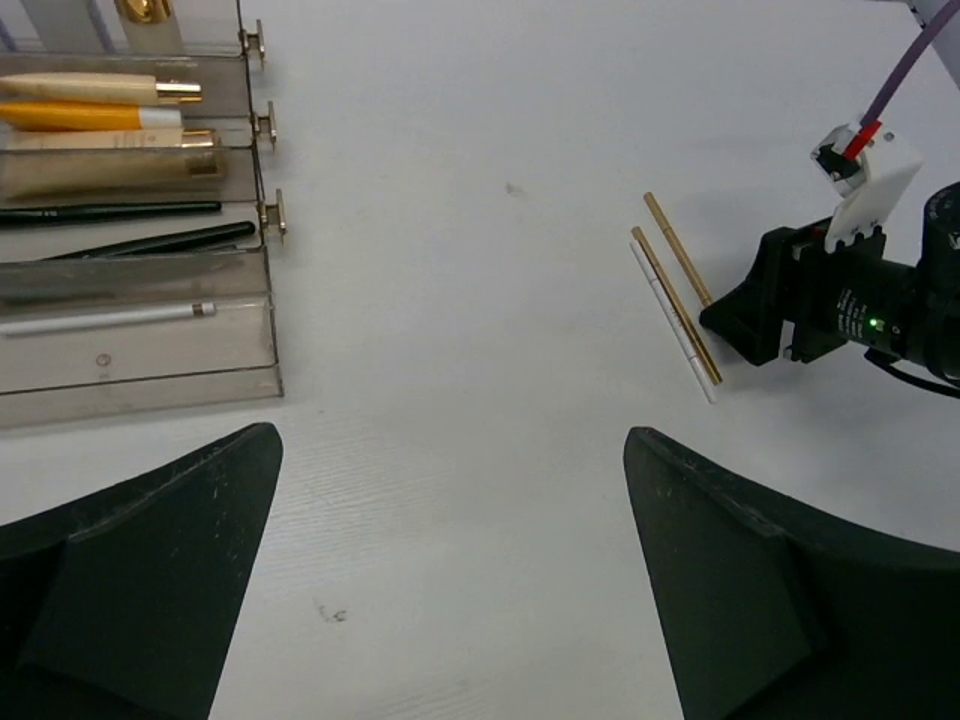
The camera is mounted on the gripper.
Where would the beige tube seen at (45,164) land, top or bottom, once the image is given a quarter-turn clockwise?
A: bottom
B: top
B
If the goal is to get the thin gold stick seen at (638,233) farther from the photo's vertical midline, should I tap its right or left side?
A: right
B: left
B
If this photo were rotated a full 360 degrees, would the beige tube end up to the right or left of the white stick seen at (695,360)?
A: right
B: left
B
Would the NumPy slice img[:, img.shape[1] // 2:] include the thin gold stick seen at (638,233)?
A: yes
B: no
A
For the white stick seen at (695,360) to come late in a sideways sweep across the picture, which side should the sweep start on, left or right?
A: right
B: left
B
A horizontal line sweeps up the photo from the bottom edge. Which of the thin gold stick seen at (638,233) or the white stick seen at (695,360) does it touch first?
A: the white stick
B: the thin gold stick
A
